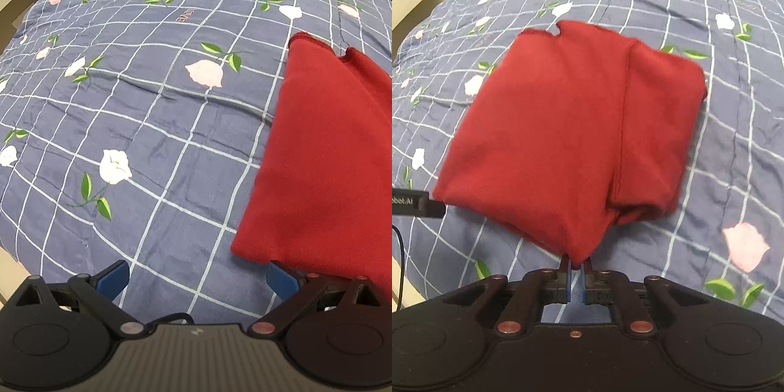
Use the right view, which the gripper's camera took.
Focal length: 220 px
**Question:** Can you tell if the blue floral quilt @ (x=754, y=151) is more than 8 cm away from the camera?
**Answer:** Yep.

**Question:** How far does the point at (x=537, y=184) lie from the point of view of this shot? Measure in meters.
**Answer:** 0.180 m.

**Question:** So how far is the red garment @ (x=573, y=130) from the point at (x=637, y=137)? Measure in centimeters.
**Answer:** 5.4 cm.

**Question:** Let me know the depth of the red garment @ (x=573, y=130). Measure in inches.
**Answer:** 7.4 in.

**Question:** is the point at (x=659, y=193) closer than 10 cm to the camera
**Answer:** Nope.

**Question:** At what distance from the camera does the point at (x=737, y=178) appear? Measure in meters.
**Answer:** 0.186 m.

